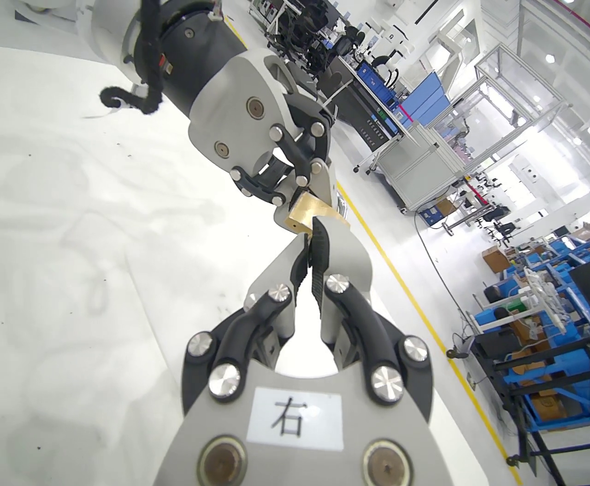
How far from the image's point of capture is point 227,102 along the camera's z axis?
0.124 metres

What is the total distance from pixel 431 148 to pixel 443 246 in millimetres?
1444

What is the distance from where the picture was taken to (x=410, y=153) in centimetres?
275.4

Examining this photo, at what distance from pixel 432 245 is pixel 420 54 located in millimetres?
4576

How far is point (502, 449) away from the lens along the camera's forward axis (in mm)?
1583

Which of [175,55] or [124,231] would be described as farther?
[124,231]

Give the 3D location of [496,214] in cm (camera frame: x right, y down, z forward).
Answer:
(390.2, -38.9, 429.5)

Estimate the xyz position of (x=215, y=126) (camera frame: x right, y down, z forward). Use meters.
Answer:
(-0.053, -0.067, 0.135)

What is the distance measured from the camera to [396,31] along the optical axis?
3.058 m

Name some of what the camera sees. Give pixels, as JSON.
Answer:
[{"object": "brass padlock", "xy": [306, 213]}]

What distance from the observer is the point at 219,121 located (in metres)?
0.132

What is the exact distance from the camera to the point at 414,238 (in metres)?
2.730

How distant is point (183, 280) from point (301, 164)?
20.3 cm

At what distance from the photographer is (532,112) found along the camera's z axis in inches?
79.68

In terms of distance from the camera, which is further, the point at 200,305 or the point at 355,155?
the point at 355,155

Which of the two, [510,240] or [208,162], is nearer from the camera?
[208,162]

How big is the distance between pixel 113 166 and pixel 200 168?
0.120 meters

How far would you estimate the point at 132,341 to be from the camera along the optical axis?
0.195 meters
